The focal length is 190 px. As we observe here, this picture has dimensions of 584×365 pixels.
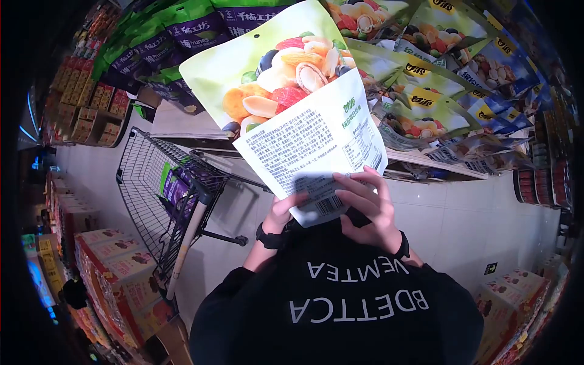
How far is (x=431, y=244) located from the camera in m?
1.301

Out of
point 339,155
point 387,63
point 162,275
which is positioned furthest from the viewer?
point 162,275

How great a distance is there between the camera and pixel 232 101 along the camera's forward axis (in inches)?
7.53

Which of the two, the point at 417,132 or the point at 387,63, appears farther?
the point at 417,132

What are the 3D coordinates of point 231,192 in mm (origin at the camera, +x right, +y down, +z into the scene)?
(-566, 97, 1447)

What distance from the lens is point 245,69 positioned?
185 millimetres

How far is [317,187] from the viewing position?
0.273m

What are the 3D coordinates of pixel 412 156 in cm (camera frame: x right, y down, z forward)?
(40.4, -8.6, 58.5)

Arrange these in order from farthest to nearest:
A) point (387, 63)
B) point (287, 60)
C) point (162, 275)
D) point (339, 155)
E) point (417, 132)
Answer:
point (162, 275), point (417, 132), point (387, 63), point (339, 155), point (287, 60)

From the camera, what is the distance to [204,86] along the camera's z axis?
17.7 centimetres

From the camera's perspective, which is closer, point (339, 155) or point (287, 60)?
point (287, 60)

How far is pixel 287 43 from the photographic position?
0.185 meters

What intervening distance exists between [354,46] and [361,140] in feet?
0.686

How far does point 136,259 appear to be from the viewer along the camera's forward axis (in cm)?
113.3

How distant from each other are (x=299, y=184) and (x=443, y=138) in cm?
43.8

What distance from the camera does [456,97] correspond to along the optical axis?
32.4cm

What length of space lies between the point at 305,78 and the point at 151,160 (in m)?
1.285

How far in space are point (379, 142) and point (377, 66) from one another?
18.0cm

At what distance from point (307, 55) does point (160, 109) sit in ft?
2.808

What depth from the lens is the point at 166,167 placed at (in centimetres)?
77.0

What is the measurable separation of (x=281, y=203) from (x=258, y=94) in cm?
15.8

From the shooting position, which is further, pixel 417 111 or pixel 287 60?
pixel 417 111

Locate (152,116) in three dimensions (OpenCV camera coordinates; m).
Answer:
(-0.733, -0.312, 0.663)
